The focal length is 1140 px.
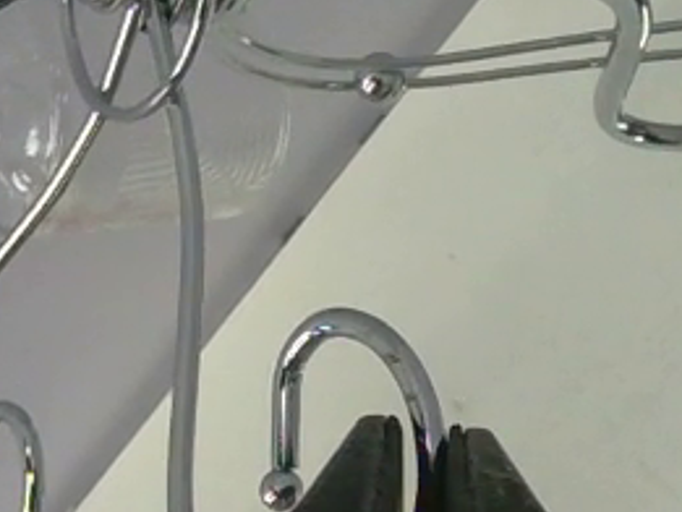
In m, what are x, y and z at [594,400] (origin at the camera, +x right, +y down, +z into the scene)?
(0.119, 0.068, 0.520)

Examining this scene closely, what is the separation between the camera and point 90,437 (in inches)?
32.38

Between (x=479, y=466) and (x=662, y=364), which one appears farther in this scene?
(x=662, y=364)

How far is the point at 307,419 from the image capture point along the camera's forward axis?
0.682m

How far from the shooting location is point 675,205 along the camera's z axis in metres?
0.488

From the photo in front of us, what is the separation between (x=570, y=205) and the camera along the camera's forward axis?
1.744 ft

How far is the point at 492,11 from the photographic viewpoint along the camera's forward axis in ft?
1.873

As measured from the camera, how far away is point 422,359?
606mm

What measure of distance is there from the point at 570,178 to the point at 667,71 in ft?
0.227

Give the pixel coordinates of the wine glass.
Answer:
[64,134]

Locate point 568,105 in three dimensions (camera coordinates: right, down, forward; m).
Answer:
(0.109, -0.071, 0.534)

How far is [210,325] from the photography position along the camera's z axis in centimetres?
74.6

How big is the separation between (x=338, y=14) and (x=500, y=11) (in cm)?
8.1

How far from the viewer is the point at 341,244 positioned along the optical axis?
2.155 ft

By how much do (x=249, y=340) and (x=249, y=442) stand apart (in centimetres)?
6.5

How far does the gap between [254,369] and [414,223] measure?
16.6cm
